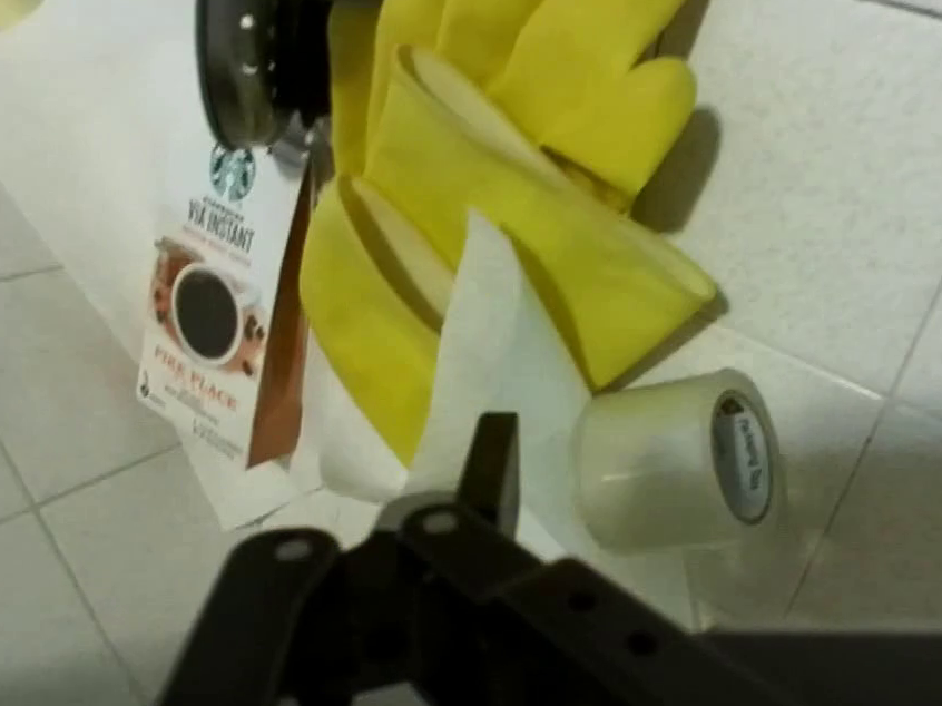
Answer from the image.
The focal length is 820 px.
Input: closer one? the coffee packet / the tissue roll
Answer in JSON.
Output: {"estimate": "tissue roll"}
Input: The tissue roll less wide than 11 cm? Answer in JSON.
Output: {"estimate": true}
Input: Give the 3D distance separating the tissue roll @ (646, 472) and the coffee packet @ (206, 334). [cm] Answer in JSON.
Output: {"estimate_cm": 25.0}
